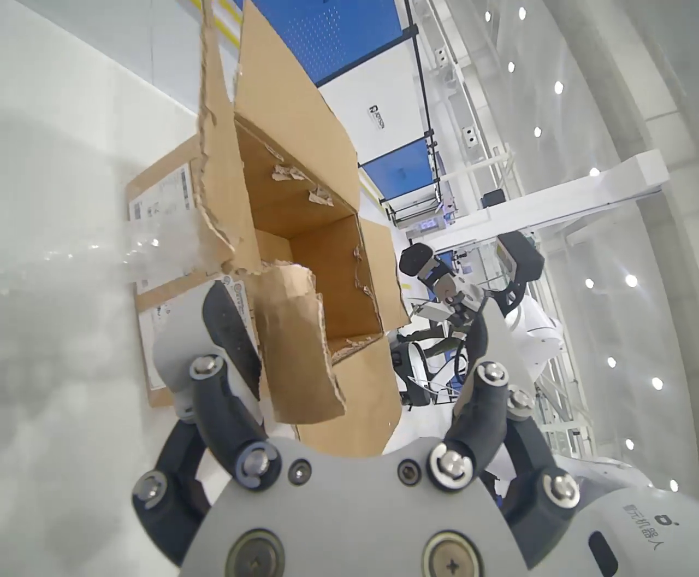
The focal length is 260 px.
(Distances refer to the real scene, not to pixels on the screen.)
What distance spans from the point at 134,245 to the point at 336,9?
230.3cm

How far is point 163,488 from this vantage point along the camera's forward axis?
64 millimetres

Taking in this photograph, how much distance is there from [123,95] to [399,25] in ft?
7.752

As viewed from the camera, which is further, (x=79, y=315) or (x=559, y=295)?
(x=559, y=295)

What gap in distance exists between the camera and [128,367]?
0.765 feet

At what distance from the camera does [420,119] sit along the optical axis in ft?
9.274

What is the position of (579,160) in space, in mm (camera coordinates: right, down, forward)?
(4359, -2520, 4839)

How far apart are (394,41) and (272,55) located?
2392 mm

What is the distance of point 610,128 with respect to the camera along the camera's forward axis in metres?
4.217

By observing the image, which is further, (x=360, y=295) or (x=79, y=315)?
(x=360, y=295)

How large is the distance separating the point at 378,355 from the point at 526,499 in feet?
1.144

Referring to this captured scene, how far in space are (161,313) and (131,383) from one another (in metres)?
0.073

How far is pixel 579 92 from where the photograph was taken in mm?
4396

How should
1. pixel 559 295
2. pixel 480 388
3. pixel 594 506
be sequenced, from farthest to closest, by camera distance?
pixel 559 295, pixel 594 506, pixel 480 388

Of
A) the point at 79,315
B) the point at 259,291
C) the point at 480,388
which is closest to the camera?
the point at 480,388

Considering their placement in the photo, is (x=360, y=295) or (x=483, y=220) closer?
(x=360, y=295)

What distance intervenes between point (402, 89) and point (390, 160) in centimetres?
113.3

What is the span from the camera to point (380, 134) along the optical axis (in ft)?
9.802

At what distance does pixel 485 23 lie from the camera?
5.551m

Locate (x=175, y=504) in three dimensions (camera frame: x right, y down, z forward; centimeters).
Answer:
(-4.7, 5.5, 6.3)

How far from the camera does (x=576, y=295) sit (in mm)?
5479

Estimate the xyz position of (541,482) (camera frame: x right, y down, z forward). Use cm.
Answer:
(4.7, 4.9, 6.2)

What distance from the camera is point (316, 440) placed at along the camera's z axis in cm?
21.7
